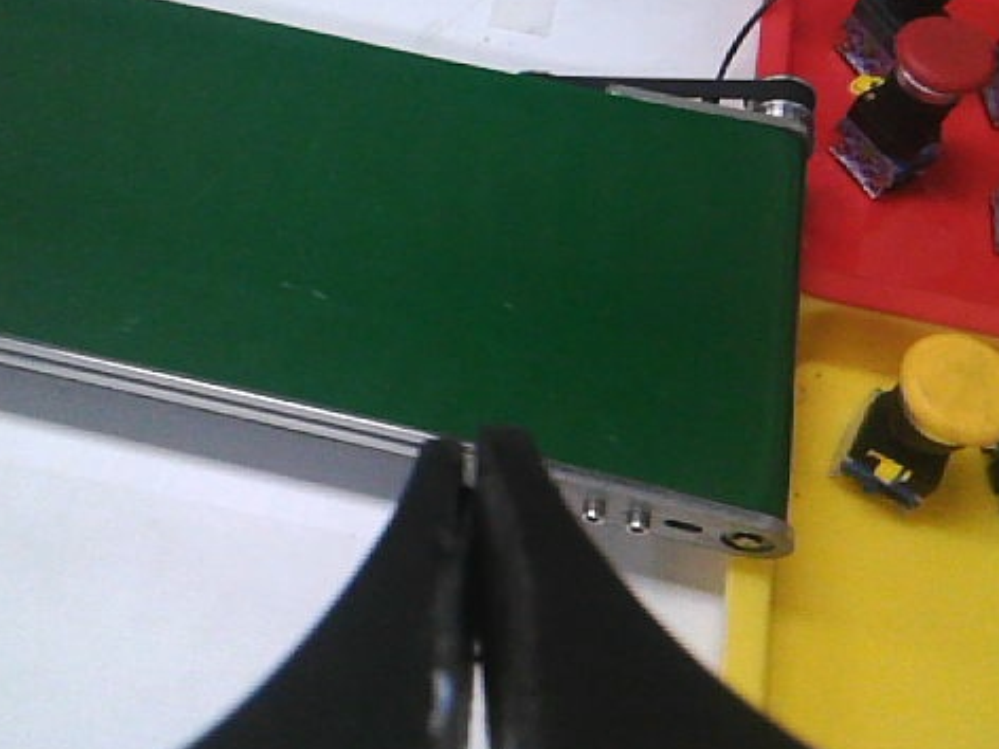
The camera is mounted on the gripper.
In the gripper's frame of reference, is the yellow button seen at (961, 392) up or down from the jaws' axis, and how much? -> down 91 millimetres
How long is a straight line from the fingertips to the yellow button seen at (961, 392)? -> 260 millimetres
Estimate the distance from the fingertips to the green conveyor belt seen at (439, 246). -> 241 millimetres
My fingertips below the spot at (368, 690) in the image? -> no
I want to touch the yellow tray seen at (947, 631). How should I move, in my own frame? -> right 161 millimetres, down 186 millimetres and forward 195 millimetres
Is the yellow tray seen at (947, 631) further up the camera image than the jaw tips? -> no
